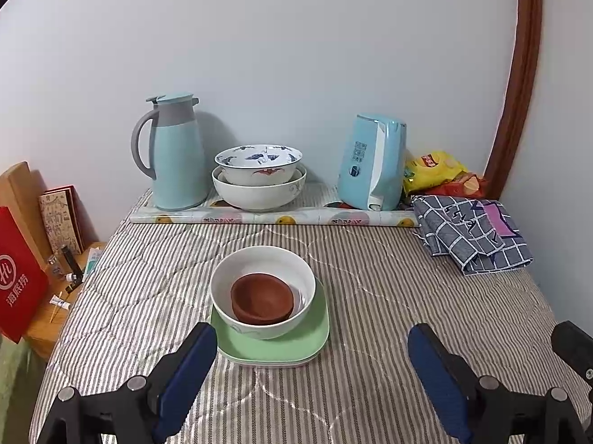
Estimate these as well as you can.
Question: If I pad the canvas so the light blue thermos jug at (178, 170) ends up centred, which side needs no padding, left or right?
Answer: right

Question: Loading items starting from the right side of the image, is the light blue thermos jug at (178, 170) loaded before or after the blue kettle at (373, 162)?
Answer: after

